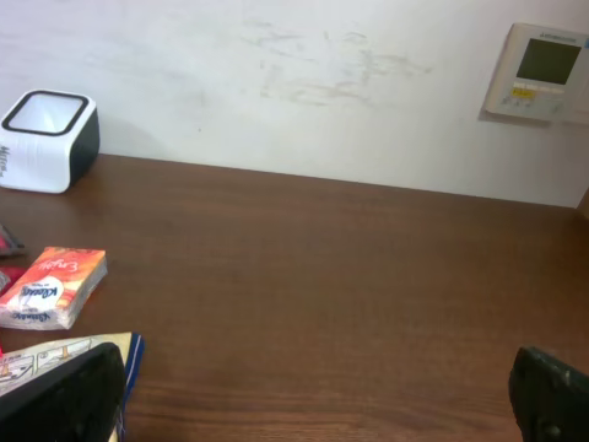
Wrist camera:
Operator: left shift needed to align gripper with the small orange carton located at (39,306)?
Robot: yes
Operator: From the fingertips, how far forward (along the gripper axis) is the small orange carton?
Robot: 0.158 m
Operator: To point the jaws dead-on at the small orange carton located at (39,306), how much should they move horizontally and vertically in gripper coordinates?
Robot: left by 0.199 m / down by 0.103 m
